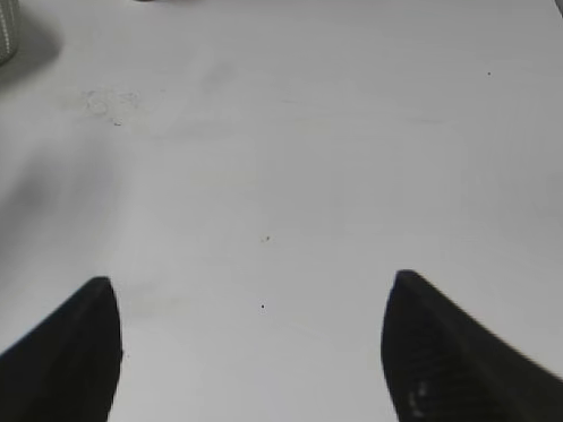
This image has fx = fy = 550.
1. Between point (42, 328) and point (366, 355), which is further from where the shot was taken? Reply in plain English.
I think point (366, 355).
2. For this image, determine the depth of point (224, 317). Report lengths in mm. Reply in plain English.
Maybe 350 millimeters.
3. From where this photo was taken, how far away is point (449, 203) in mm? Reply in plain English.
It's roughly 416 millimeters from the lens.
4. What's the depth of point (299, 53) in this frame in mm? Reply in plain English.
Roughly 515 millimeters from the viewpoint.
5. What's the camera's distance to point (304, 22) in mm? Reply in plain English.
About 546 millimeters from the camera.
